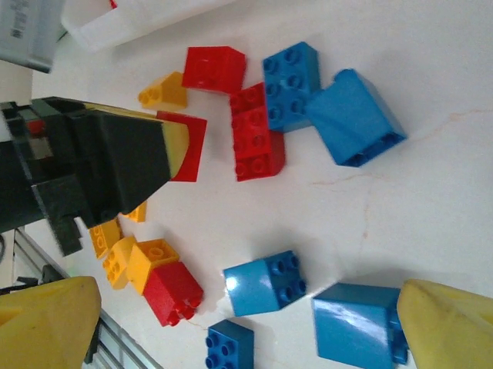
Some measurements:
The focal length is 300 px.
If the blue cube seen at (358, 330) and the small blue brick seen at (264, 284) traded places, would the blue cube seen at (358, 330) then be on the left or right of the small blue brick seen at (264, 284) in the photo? Left.
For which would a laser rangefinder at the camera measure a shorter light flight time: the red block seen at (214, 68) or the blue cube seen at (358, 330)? The blue cube.
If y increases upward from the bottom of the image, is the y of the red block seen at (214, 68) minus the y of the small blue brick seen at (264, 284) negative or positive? Positive.
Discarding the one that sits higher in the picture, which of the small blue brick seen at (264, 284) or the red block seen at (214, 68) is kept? The small blue brick.
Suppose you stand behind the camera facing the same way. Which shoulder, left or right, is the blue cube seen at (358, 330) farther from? Left.
